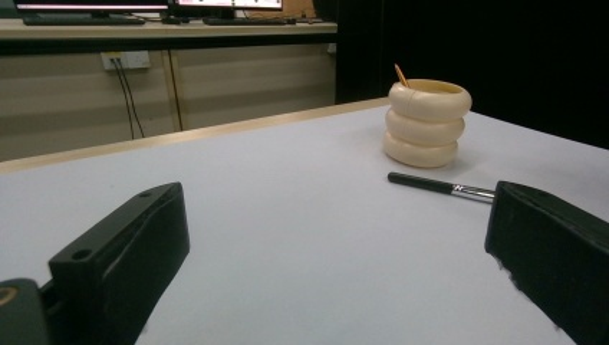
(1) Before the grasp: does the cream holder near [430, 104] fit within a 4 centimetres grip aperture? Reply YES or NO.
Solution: NO
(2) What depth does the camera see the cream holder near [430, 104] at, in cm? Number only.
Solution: 37.0
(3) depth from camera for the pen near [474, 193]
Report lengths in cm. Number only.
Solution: 35.0
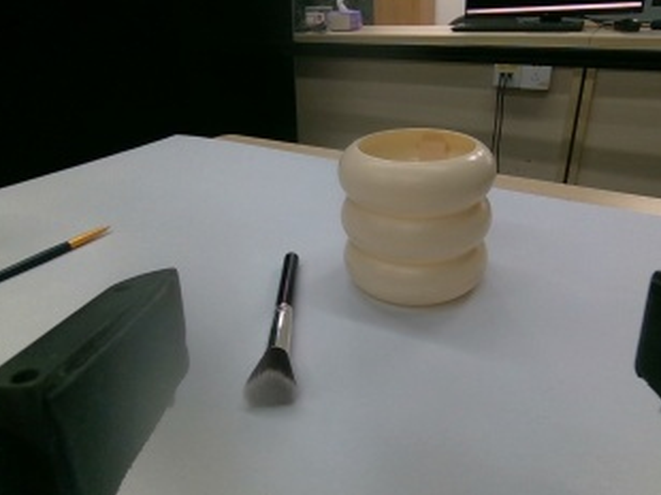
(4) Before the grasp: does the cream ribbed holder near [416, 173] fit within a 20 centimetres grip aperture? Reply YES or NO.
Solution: YES
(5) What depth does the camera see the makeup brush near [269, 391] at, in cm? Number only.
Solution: 24.7
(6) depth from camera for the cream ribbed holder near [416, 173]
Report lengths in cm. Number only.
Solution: 26.7
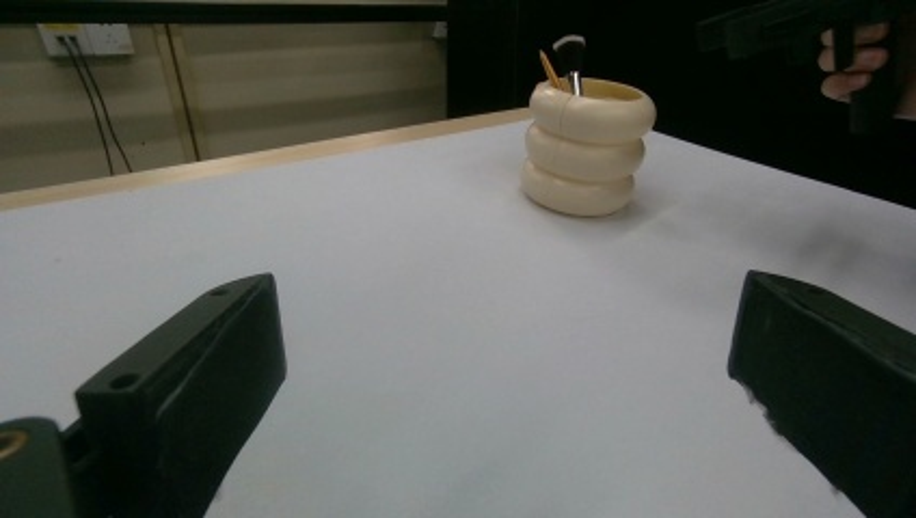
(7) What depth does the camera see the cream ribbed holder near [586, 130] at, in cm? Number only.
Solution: 36.1
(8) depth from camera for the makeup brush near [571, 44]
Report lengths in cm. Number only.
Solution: 40.6
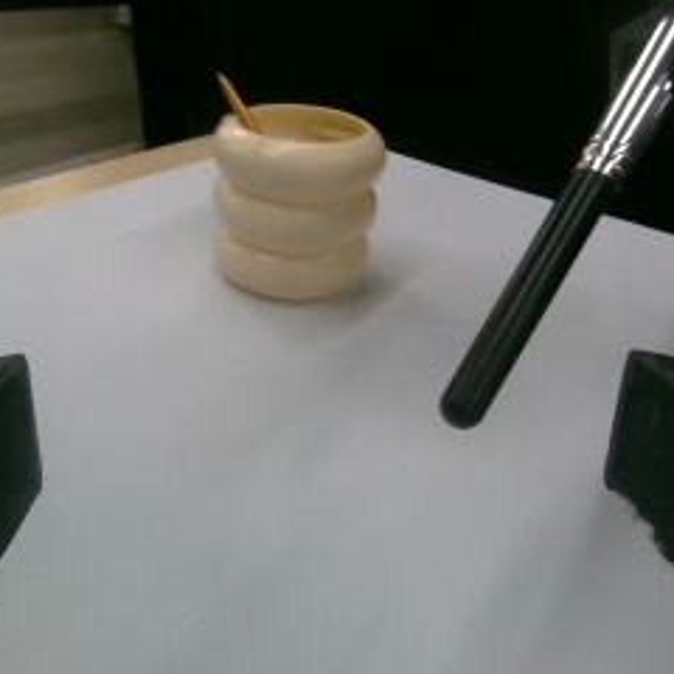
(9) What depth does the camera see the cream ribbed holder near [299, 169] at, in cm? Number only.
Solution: 32.8
